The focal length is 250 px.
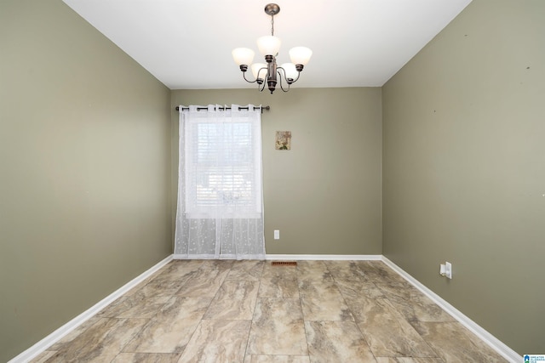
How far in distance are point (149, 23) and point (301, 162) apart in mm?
2421

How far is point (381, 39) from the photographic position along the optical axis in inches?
96.3

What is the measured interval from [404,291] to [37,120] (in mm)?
3477

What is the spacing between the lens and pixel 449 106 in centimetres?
220

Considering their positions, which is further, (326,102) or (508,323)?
(326,102)

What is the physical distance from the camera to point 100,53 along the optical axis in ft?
7.62

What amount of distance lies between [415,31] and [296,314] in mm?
2745

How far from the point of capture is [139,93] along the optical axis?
2967 mm

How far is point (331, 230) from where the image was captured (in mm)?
3730

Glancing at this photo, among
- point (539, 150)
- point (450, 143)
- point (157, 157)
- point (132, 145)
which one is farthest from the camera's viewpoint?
point (157, 157)

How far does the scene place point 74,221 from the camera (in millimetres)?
2008

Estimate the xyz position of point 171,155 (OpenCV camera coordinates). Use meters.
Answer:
(-1.52, -0.38, 3.80)

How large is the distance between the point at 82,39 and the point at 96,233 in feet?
5.41

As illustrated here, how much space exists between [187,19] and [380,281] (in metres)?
3.28

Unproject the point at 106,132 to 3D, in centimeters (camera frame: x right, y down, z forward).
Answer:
(-157, -46, 238)

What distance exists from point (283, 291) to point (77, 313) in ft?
5.89

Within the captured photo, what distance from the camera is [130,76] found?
2797 millimetres

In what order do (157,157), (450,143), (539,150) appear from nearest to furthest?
1. (539,150)
2. (450,143)
3. (157,157)

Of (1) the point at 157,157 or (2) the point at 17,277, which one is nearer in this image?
(2) the point at 17,277

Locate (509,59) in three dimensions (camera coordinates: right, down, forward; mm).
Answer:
(1522, -781, 1624)

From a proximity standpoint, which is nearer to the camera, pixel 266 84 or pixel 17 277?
pixel 17 277

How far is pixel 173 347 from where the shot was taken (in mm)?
1763

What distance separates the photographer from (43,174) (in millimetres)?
1756
